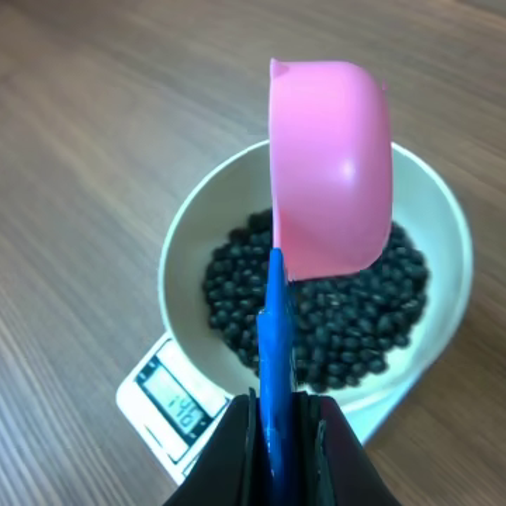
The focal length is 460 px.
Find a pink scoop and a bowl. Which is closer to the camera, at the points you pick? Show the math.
Pink scoop: pixel (328, 121), depth ≈ 12.7 cm
Bowl: pixel (231, 194), depth ≈ 29.6 cm
Compare the depths: 12.7 < 29.6
Closer: pink scoop
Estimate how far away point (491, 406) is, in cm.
28.4
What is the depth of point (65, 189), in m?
0.452
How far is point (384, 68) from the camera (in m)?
0.429
